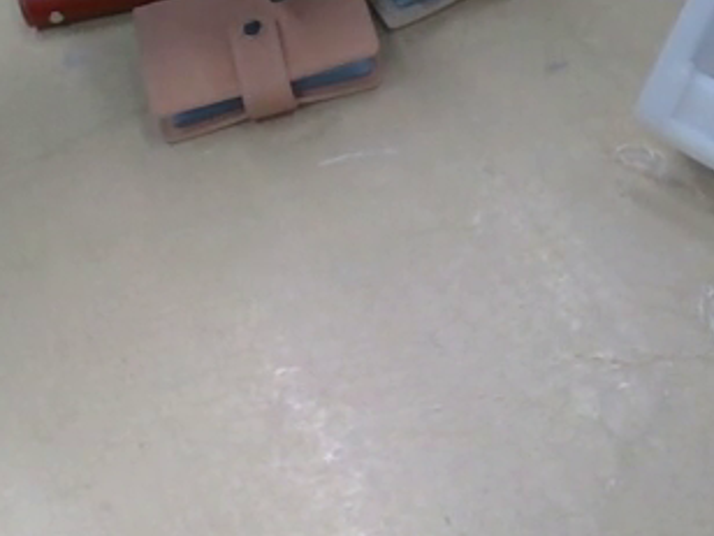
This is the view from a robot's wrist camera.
Prompt: What's the camera's distance to the spot at [395, 175] in centimetres?
Response: ~44.4 cm.

Prompt: Who's farther from the camera here, the spot at [534, 523] or the spot at [490, 35]?
Response: The spot at [490, 35].

Prompt: Give the 3D distance separating the spot at [395, 175] and the spot at [318, 198]. I need it in centimetres.
Response: ~3.5 cm.

Prompt: If you measured straight from the spot at [490, 35] to the spot at [534, 523] with a ruler, what would you get in centimetres?
Response: ~23.4 cm.

